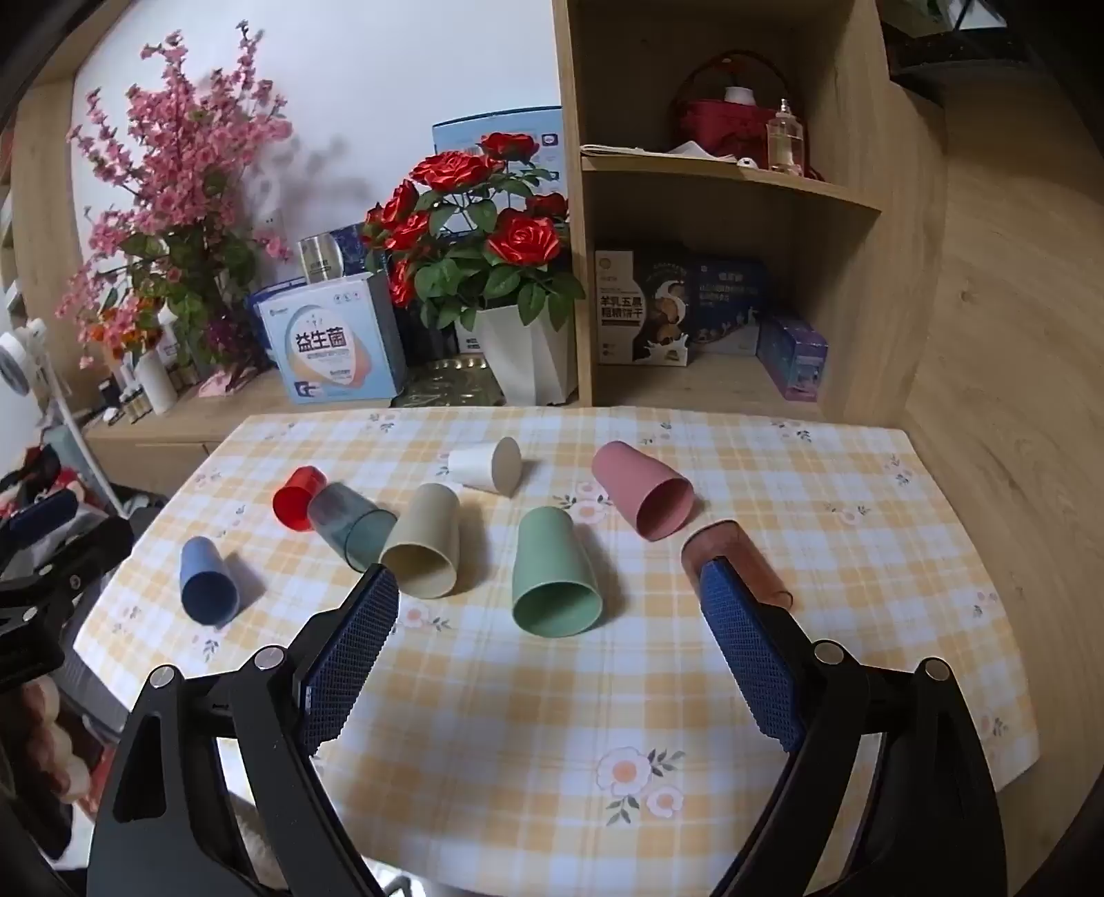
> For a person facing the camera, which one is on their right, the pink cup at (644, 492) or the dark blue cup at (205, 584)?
The dark blue cup.
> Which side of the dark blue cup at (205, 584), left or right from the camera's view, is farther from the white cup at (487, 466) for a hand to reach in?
Left.
